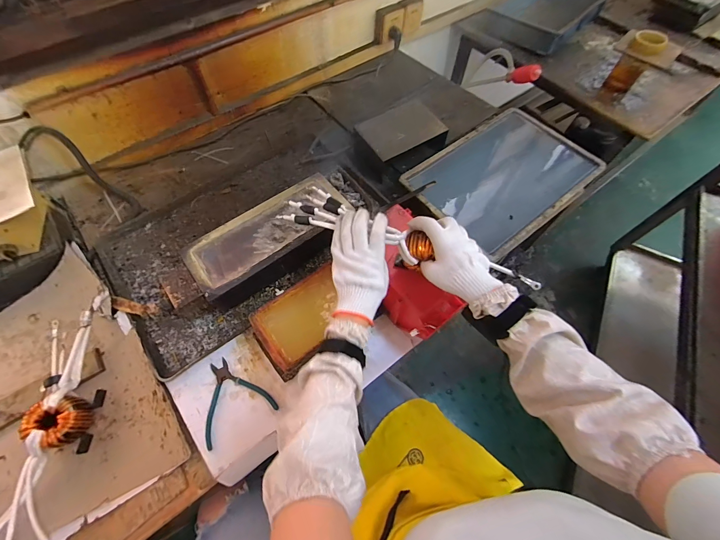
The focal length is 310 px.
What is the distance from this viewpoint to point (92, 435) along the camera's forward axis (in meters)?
0.555

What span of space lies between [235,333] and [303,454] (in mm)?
362

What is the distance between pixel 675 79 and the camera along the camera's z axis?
1098 millimetres

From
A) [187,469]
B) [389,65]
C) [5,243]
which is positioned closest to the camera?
[187,469]

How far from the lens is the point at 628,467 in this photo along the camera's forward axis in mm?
291

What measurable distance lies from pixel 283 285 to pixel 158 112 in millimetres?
610

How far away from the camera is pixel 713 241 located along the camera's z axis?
1070 millimetres

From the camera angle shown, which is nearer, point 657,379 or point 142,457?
point 142,457

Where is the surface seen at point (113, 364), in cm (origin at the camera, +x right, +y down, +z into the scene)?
(-49.2, 18.9, 61.8)

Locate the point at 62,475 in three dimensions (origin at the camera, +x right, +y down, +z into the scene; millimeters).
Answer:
(-517, 357, 536)

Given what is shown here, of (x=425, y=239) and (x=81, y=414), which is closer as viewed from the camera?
(x=425, y=239)

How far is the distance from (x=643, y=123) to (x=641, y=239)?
0.864 meters

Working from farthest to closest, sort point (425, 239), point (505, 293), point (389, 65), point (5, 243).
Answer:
1. point (389, 65)
2. point (5, 243)
3. point (425, 239)
4. point (505, 293)

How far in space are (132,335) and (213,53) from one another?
2.368ft

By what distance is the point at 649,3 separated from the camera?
1317 millimetres

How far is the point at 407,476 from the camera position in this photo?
1.731 ft

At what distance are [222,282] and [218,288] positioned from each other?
0.014 meters

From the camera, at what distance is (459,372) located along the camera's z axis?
1367 mm

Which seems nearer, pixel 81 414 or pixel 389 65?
pixel 81 414

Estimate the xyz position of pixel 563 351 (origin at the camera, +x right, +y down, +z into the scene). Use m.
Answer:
(0.244, 0.097, 0.370)

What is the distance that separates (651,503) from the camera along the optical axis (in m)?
0.280

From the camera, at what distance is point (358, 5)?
3.120 feet

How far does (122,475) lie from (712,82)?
6.628ft
